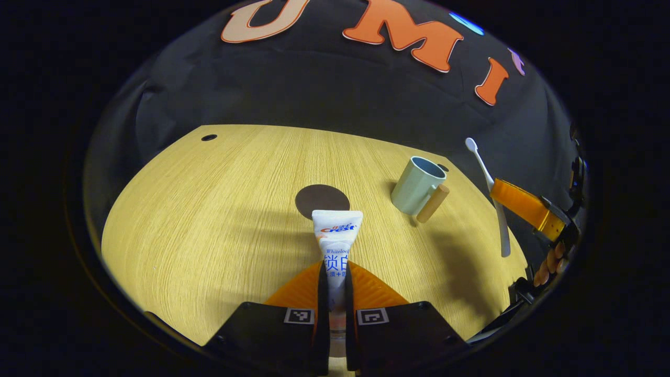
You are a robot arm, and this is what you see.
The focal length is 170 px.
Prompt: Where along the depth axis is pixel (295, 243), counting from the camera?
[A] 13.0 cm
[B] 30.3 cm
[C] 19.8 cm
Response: [C] 19.8 cm

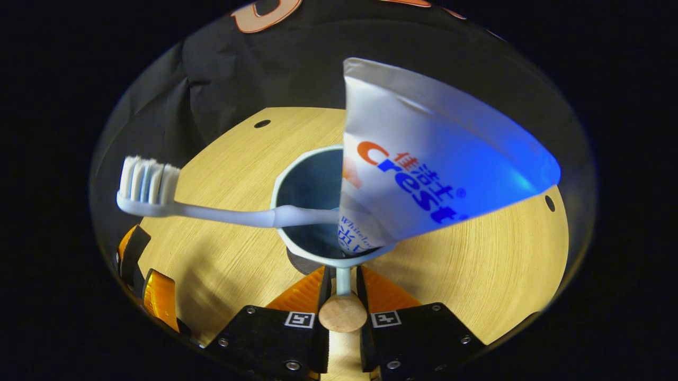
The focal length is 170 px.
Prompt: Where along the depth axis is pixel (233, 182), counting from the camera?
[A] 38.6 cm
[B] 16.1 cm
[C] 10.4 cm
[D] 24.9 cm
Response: [A] 38.6 cm

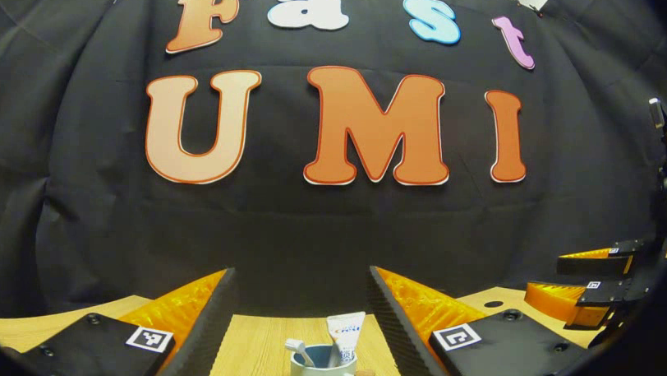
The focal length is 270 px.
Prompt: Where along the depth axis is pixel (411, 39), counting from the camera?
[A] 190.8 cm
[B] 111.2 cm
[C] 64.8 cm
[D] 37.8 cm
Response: [C] 64.8 cm

